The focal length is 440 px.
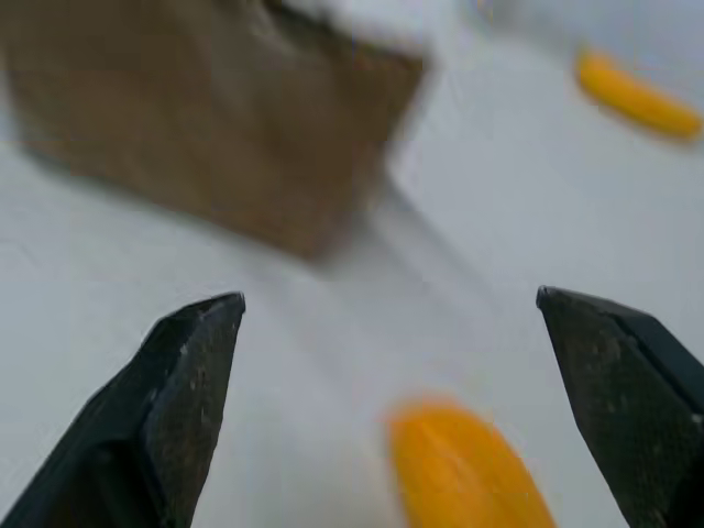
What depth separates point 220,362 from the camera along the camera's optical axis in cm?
8.8

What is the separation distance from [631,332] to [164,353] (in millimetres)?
77

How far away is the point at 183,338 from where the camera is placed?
0.072 meters

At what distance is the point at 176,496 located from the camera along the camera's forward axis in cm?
6.5

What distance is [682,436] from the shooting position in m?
0.059

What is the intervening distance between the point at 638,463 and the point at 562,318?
3.2cm

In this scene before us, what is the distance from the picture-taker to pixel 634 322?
74 mm

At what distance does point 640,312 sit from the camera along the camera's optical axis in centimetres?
7.7

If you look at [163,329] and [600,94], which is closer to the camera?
[163,329]

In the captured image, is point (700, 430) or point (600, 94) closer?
point (700, 430)

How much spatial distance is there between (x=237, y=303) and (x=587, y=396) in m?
0.076

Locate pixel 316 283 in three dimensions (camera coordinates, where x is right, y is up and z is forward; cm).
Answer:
(-1.7, -1.1, 25.0)

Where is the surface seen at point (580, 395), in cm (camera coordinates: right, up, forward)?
(4.7, -2.6, 8.6)

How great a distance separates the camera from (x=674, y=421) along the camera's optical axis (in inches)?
2.39

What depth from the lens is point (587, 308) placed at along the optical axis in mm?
83

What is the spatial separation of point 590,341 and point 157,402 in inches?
2.99

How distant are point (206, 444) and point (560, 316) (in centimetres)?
7.6

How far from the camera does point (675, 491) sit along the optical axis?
0.061 metres

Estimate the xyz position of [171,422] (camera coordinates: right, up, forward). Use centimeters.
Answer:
(-2.6, -2.4, 6.4)
